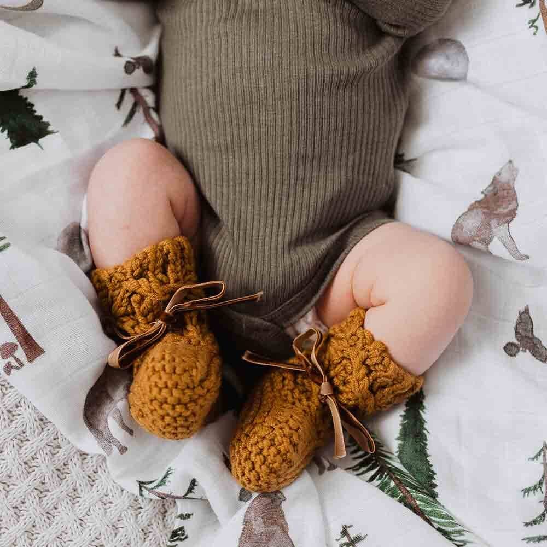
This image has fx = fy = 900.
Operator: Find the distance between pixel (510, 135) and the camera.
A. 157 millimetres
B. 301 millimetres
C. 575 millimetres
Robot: C. 575 millimetres
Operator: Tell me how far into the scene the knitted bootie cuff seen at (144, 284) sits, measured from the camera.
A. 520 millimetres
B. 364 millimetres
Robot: A. 520 millimetres
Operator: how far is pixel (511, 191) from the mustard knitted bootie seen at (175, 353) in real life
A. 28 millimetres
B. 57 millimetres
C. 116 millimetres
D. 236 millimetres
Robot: D. 236 millimetres
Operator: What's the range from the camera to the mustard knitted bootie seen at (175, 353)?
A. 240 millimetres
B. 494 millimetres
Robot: B. 494 millimetres
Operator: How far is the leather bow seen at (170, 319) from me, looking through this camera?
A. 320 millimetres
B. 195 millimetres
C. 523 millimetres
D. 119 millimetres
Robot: C. 523 millimetres
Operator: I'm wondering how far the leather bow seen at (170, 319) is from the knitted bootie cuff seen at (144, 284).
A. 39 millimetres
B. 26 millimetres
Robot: B. 26 millimetres
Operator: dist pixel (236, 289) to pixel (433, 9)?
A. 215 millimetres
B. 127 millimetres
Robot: A. 215 millimetres
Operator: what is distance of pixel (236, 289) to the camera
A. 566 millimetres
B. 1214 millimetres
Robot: A. 566 millimetres
